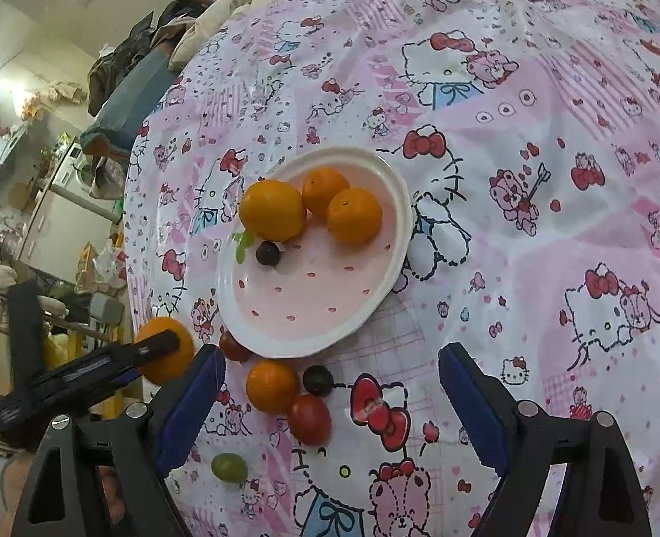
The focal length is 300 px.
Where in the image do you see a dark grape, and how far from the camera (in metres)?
(319, 380), 0.211 metres

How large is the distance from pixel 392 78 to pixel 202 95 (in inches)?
16.07

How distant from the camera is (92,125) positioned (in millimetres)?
401

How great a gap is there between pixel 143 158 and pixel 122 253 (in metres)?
1.627

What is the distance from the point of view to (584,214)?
14.9 centimetres

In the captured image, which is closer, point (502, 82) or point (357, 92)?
point (502, 82)

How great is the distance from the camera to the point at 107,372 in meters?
0.145

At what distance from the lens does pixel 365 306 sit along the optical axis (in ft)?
0.662

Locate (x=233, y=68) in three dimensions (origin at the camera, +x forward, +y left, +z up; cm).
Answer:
(49.8, 19.7, 40.7)

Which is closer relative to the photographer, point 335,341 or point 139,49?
point 335,341

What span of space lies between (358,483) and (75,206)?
2.855 meters

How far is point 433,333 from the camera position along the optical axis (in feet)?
0.604

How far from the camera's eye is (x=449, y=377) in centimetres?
10.0

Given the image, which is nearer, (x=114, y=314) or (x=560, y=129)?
(x=560, y=129)

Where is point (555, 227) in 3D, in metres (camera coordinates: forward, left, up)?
(0.163, -0.153, 0.028)

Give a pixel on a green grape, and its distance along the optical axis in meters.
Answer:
(230, 467), 0.206 meters

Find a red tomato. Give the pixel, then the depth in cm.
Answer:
[310,418], 19.3 cm

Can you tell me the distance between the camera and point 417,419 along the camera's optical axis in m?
0.168

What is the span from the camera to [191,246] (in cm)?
35.7

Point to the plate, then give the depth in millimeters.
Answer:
[315, 293], 254 millimeters

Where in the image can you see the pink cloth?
(565, 234)

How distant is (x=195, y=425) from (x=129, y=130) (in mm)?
608
